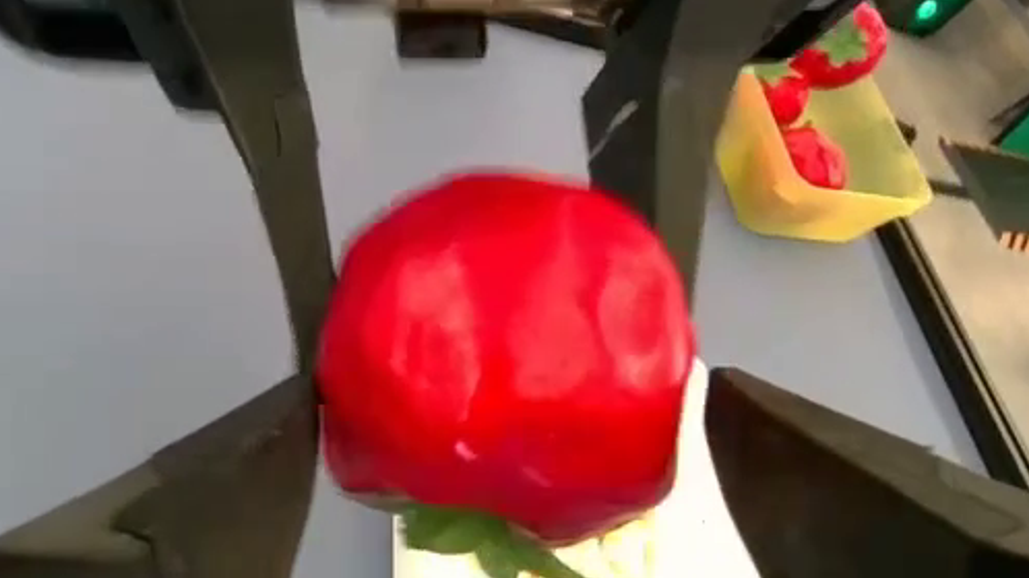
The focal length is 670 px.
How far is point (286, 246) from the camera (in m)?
0.11
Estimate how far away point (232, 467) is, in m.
0.07
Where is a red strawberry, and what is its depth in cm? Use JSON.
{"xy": [819, 159], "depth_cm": 49.4}
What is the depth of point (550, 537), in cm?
10.3
